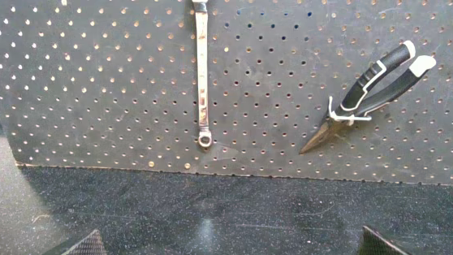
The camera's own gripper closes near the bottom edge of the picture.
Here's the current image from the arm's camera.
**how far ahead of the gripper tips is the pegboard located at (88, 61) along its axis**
roughly 25.6 cm

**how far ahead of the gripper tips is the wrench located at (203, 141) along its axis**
roughly 25.1 cm

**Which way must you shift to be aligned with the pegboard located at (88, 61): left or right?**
left

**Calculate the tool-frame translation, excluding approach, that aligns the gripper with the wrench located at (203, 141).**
left by 4.5 cm, then down by 8.0 cm

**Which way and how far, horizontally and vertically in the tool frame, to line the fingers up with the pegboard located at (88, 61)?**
left by 18.6 cm, then up by 2.4 cm

